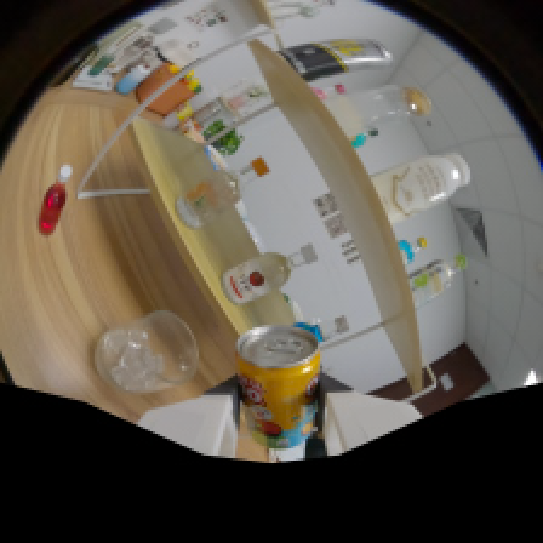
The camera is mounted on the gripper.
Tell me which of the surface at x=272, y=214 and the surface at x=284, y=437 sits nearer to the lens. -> the surface at x=284, y=437
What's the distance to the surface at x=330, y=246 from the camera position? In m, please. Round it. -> around 2.0 metres
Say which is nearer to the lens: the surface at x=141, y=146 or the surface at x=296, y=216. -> the surface at x=141, y=146
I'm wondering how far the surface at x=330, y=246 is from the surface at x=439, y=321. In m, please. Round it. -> around 1.8 metres
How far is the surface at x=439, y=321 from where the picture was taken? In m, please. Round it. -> around 2.0 metres
